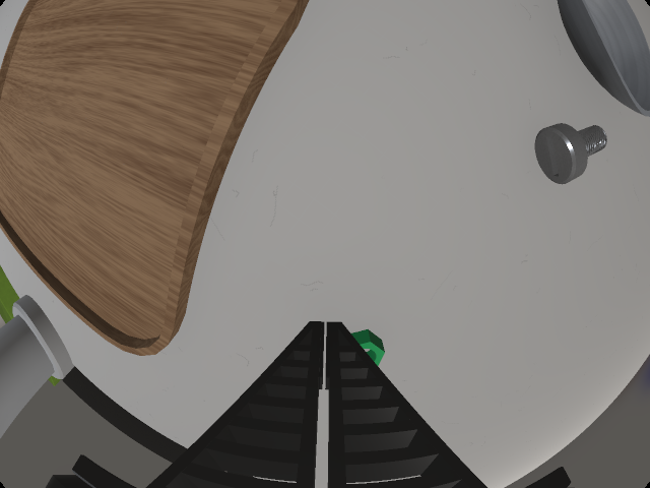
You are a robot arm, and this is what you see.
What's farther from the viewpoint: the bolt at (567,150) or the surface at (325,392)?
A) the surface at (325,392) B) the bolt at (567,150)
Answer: A) the surface at (325,392)
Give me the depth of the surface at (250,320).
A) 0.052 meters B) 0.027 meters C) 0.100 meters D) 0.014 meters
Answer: C) 0.100 meters
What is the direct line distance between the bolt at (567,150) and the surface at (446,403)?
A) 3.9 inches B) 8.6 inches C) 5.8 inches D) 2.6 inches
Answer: C) 5.8 inches
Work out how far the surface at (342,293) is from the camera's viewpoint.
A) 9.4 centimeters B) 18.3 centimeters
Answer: A) 9.4 centimeters
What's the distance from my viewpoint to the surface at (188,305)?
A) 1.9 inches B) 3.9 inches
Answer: B) 3.9 inches
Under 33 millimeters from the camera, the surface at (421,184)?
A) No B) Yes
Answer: A) No
